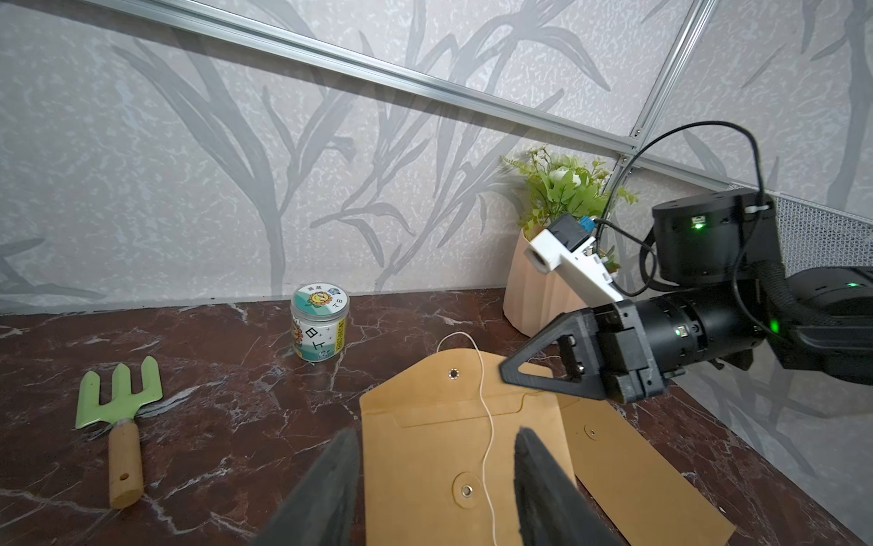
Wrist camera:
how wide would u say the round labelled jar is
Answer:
2.9 inches
